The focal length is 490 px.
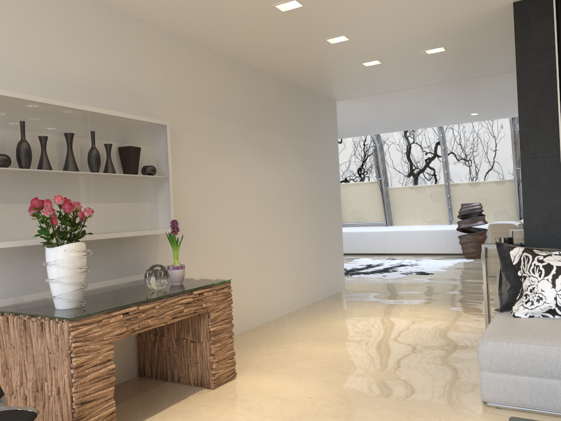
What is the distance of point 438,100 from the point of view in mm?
7874

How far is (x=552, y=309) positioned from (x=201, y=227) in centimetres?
295

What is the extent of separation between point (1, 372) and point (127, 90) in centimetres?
222

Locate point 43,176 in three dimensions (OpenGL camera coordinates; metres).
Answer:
(-1.48, 0.22, -3.09)

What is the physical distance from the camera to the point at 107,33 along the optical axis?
379 centimetres

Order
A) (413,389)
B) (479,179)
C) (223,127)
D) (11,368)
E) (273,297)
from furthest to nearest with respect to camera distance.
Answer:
(479,179) > (273,297) > (223,127) > (413,389) > (11,368)

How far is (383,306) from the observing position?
6.19 meters

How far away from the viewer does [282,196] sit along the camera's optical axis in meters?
6.01

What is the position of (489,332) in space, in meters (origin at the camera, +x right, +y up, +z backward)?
(1.31, -0.77, -3.09)

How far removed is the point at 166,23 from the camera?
4.22 m

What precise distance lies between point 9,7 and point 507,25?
4.17 meters

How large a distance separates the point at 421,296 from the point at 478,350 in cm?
382

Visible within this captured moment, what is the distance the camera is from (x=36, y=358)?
106 inches

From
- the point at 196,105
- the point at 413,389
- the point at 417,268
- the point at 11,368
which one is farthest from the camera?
the point at 417,268

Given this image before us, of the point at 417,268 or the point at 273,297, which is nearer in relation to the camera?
the point at 273,297

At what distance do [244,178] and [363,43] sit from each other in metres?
1.85

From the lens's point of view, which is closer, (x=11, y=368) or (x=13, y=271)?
(x=11, y=368)

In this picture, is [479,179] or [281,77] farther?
[479,179]

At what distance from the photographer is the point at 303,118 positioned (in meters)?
6.60

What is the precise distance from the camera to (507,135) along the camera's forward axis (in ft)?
36.3

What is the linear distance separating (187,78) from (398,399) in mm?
3245

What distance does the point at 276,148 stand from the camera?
5927 mm

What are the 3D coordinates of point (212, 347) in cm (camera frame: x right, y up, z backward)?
(-49, -97, -351)
